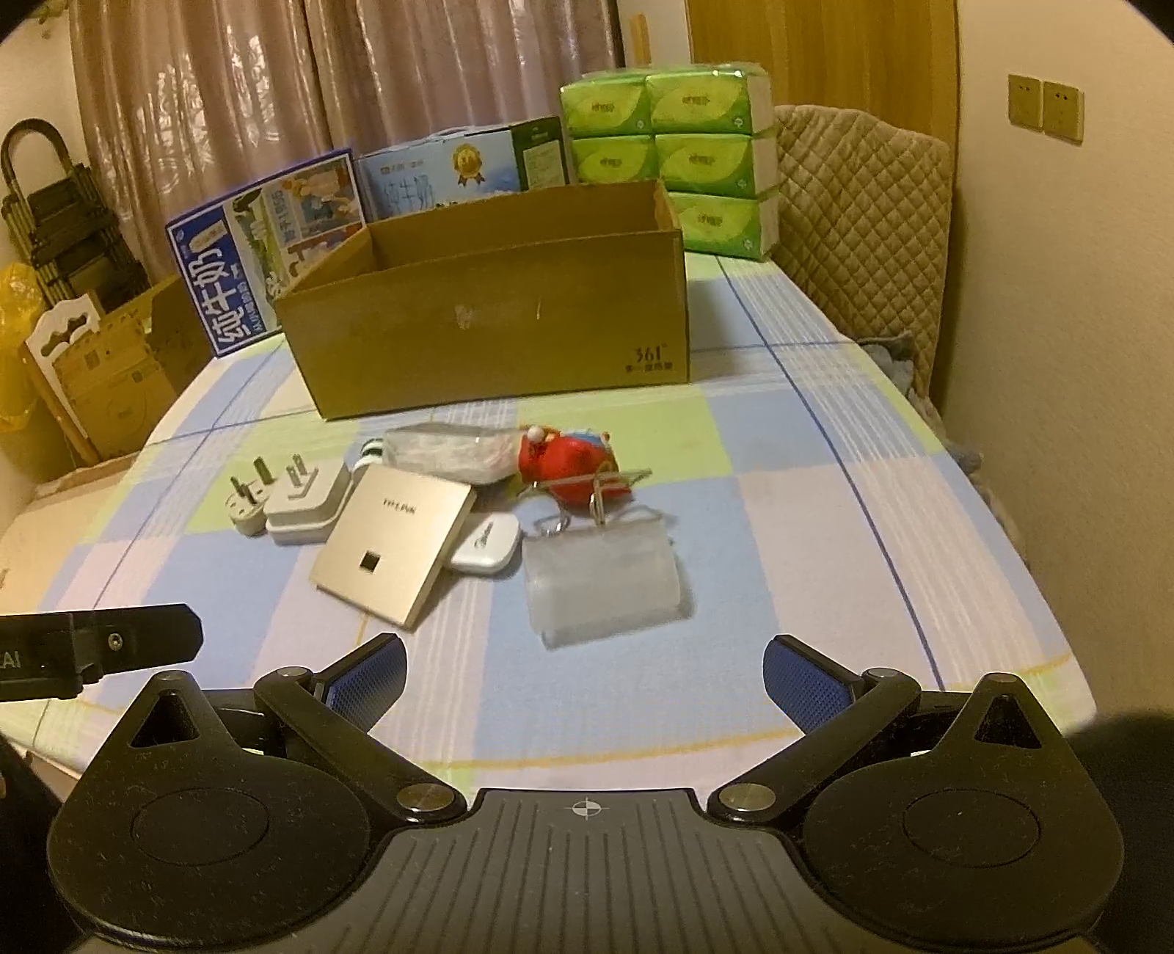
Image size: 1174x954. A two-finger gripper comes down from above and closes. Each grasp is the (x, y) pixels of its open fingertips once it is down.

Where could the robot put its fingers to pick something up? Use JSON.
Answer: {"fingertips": [[517, 619], [678, 554]]}

